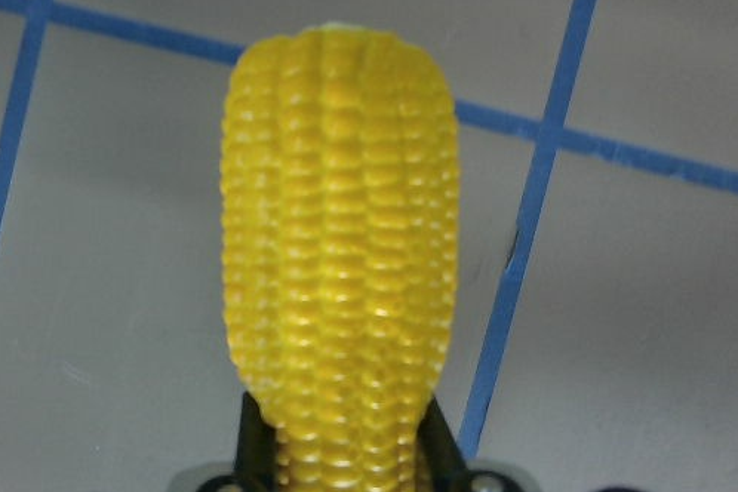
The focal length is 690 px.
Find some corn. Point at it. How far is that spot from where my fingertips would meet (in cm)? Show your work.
Where the fingertips would meet: at (335, 432), depth ≈ 16.0 cm
Corn: at (340, 168), depth ≈ 13.4 cm
Ahead = object depth − fingertip depth = 13.4 − 16.0 = -2.6 cm
Right of the fingertips ≈ -0.1 cm
Down from the fingertips ≈ -6.1 cm
Straight-line distance = √(ahead² + right² + down²) = √((-2.6)² + (-0.1)² + (-6.1)²) = 6.6 cm
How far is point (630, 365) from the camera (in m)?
0.308
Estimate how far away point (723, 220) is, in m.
0.305
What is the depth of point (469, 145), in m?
0.306
